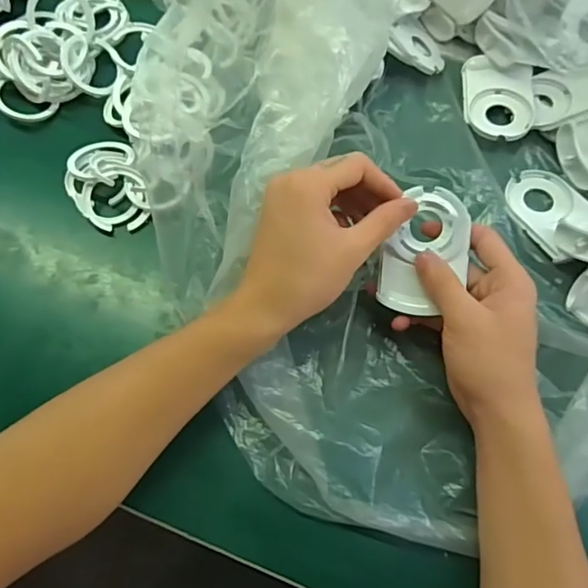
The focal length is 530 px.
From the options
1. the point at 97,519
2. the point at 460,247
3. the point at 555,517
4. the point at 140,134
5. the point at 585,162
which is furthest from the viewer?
the point at 585,162

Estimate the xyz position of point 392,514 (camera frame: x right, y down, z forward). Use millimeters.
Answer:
(60, 134, 320)

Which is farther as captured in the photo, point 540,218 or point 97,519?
point 540,218

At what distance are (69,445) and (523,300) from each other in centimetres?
28.1

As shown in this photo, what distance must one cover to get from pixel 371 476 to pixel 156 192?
255 millimetres

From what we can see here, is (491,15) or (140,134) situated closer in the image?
(140,134)

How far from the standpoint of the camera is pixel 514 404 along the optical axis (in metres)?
0.300

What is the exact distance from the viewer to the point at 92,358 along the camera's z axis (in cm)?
37.5

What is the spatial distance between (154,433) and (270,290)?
11.2cm

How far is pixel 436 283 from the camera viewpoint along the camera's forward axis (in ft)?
1.108

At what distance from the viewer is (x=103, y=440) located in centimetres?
30.7

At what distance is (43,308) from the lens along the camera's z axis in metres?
0.387

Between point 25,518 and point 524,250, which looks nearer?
point 25,518

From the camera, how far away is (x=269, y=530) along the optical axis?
33.8 centimetres

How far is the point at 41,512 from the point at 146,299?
15.3 cm

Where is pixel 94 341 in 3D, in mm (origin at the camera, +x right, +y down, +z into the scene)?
(-142, 34, 377)

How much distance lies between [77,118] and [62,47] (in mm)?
55

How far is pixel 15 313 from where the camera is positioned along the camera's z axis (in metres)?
0.384

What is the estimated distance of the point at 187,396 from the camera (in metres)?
0.318

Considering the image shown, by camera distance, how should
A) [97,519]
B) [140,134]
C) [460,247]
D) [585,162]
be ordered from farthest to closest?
[585,162] > [140,134] > [460,247] > [97,519]

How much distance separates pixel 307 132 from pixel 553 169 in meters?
0.229

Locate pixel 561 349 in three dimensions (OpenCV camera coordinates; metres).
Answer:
(0.185, 0.039, 0.367)

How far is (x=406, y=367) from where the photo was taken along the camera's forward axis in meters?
0.374
